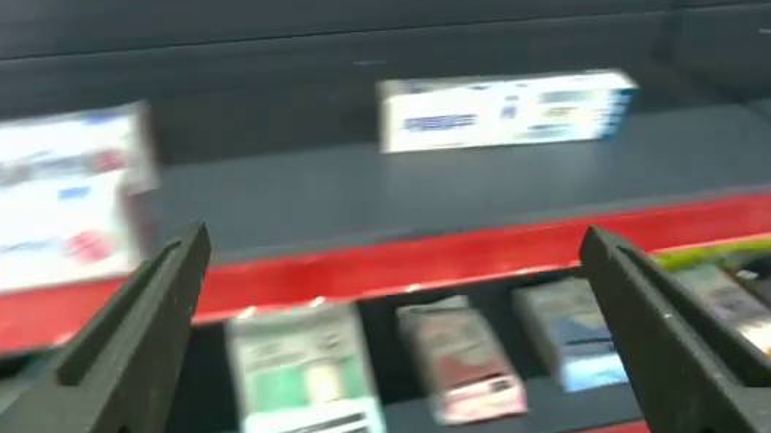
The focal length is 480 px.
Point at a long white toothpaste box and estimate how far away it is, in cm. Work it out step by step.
Location: (448, 113)
Opposite edges: (381, 117), (628, 103)
Span in the image = sqrt((628 - 381)^2 + (117 - 103)^2) = 247 px
Real span: about 22.4 cm
Distance = focal length * real span / span in the image = 480 * 22.4 / 247 = 43.5 cm
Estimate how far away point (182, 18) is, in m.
0.529
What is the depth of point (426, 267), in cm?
36.7
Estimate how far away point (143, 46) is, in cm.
53.6
